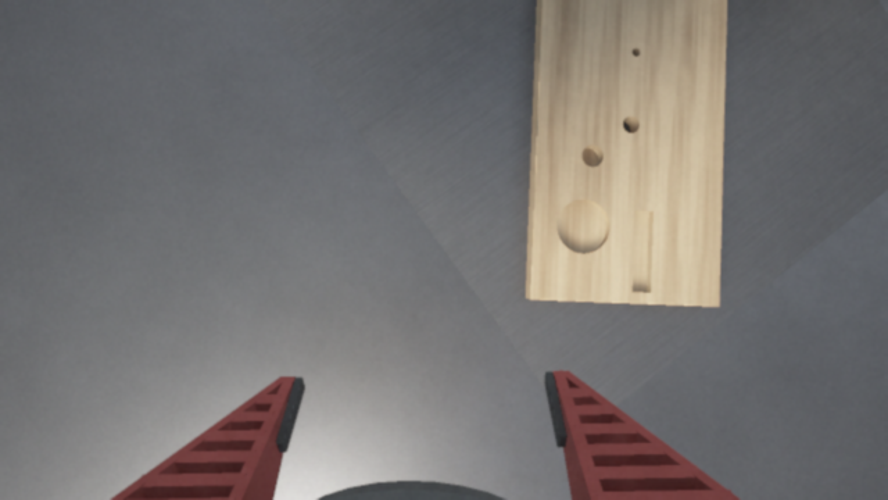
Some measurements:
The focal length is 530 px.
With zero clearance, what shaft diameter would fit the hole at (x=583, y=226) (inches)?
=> Approx. 1.0 inches.
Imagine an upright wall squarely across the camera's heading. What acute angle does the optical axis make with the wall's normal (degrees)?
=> Approx. 84 deg.
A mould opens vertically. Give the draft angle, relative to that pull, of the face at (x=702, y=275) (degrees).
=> Approx. 90 deg.
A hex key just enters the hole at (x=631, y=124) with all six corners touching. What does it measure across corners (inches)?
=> Approx. 0.3 inches.
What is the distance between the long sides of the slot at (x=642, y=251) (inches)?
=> Approx. 0.4 inches.
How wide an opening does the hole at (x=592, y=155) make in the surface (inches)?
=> Approx. 0.4 inches.
